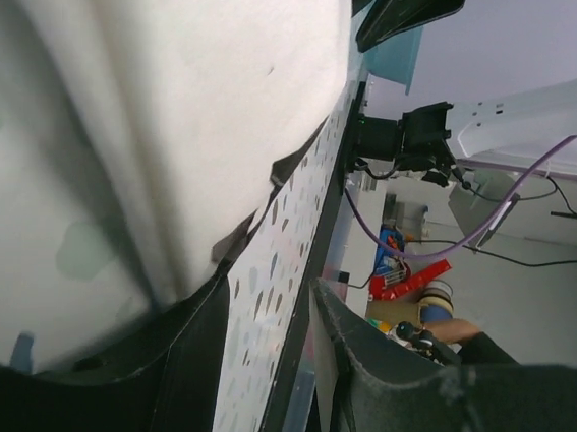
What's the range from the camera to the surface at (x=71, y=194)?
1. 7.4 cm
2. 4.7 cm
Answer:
1. 7.4 cm
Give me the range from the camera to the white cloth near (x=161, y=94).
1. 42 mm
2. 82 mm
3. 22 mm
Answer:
2. 82 mm
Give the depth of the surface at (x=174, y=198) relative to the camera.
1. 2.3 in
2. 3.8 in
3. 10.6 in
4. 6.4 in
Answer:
2. 3.8 in
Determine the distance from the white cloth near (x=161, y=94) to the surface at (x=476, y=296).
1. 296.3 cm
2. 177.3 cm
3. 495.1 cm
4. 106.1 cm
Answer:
1. 296.3 cm
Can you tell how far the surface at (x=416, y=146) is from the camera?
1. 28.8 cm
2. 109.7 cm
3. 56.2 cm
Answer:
3. 56.2 cm
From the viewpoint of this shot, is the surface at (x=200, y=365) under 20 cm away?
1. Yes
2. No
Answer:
1. Yes
